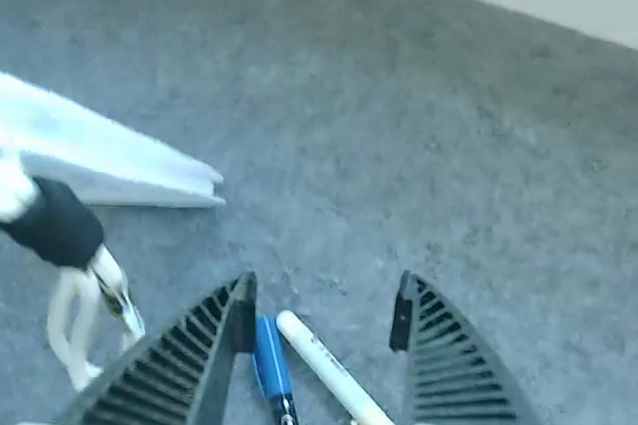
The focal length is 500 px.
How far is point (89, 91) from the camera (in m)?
0.376
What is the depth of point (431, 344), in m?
0.100
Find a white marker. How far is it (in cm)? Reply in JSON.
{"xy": [366, 415], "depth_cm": 23.1}
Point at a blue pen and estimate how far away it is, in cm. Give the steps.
Pixel: (267, 357)
Endpoints: (261, 391), (290, 384)
Apparent size = sqrt((290 - 261)^2 + (391 - 384)^2) = 30 px
True size ≈ 1.4 cm
Distance = focal length * true size / apparent size = 500 * 1.4 / 30 = 23.3 cm
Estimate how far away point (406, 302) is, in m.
0.118
